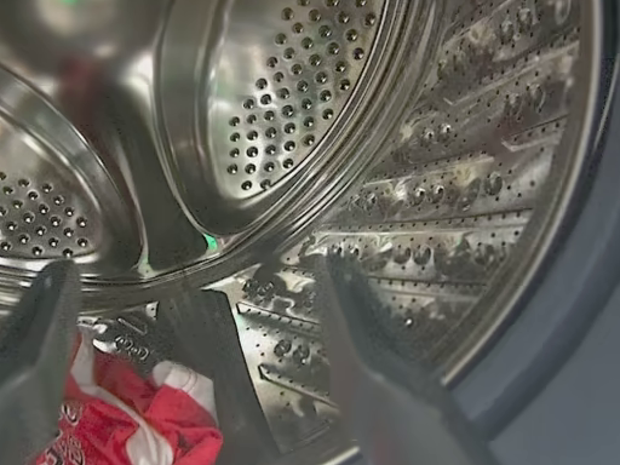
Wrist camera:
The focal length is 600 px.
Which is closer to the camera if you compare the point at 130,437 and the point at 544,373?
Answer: the point at 544,373
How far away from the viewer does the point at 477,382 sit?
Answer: about 24.1 centimetres
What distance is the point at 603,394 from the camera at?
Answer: about 19.5 centimetres
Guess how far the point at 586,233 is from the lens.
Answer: about 21.0 centimetres
